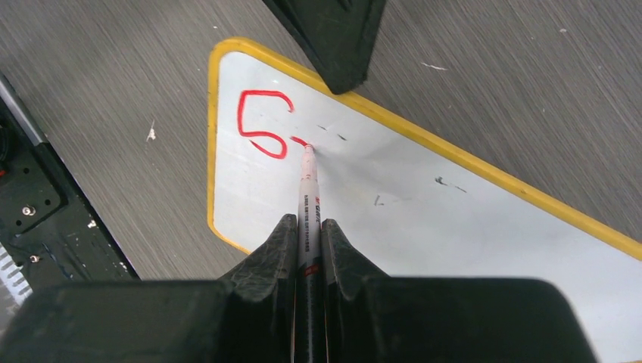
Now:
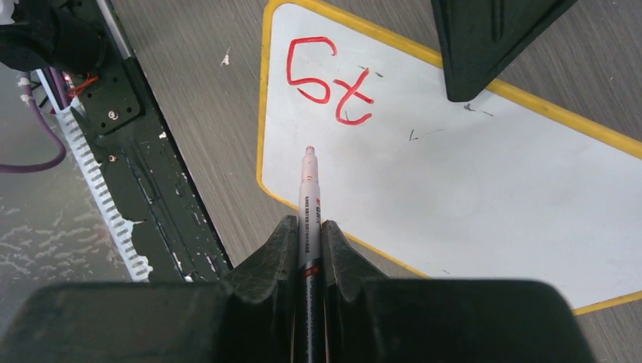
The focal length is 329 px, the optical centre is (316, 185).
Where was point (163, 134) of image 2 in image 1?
[93, 223]
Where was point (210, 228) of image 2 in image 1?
hidden
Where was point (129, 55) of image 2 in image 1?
[40, 141]
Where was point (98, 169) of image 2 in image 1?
[19, 272]
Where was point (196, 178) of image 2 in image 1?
[137, 266]
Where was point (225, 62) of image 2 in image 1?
[152, 136]
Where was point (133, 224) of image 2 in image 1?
hidden
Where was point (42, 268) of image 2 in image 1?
out of view
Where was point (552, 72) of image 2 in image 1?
[489, 109]
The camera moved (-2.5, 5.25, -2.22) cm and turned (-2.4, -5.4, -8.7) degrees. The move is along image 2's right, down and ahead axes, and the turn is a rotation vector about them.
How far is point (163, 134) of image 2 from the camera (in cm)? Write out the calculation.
In image 1: (93, 223)
Lens distortion: small
Corrected for the turn = (93, 223) rotated by (2.4, 5.4, 8.7) degrees = (134, 178)
Disparity in y = 178 - 134 = 44 px
Pixels from centre = 178 - 185 = -7 px
Depth = (focal length * move down - pixels from centre * move ahead) / disparity = (329 * 5.25 - (-7) * (-2.22)) / 44 = (1727.25 - 15.54) / 44 = 1711.71 / 44 = 38.9 cm
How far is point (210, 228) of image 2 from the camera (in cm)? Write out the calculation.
In image 1: hidden, so can't triangulate
Depth by eye: about 39.0 cm
